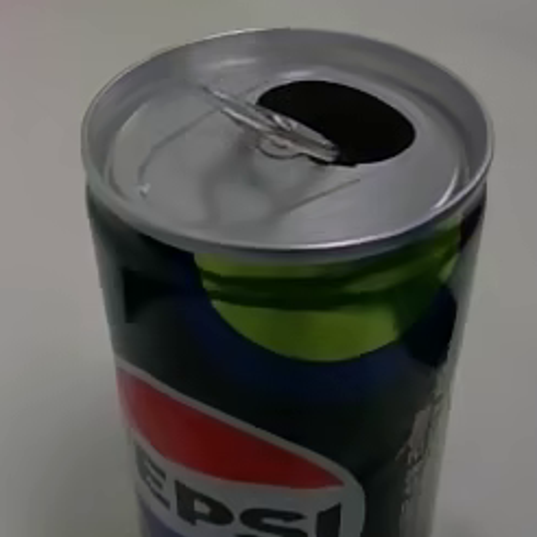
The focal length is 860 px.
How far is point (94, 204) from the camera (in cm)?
10.3
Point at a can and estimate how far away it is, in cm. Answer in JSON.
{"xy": [289, 367], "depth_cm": 9.9}
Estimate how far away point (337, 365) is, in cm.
9.9
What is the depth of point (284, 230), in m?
0.094
